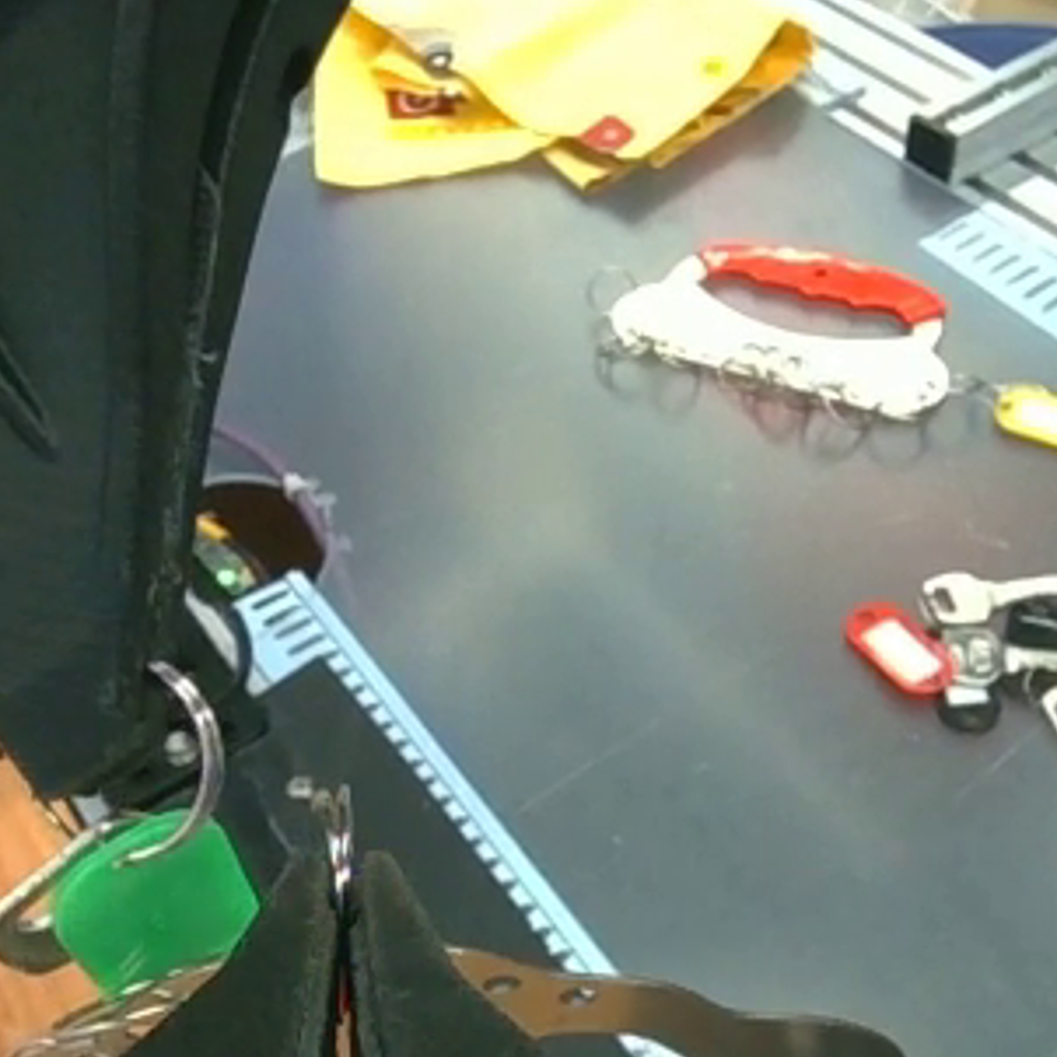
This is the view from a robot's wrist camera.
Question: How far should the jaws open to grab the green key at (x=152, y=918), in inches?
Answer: 0.8 in

